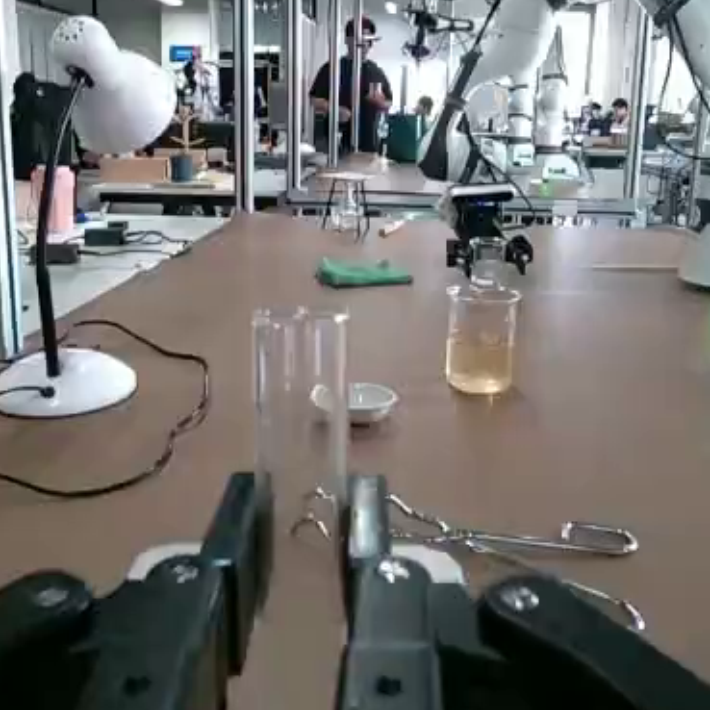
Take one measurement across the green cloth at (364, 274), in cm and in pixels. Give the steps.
Actual span ≈ 15.7 cm
Opposite edges: (318, 272), (412, 278)
Apparent span = sqrt((412 - 318)^2 + (278 - 272)^2) = 94 px
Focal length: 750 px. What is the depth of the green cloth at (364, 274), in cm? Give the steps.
Depth = focal length * actual span / apparent span = 750 * 15.7 / 94 = 125.3 cm
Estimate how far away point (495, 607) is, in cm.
10.3
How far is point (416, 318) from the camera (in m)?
1.031
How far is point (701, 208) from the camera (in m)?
1.237
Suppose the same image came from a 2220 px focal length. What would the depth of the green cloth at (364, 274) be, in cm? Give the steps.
Depth = focal length * actual span / apparent span = 2220 * 15.7 / 94 = 370.8 cm
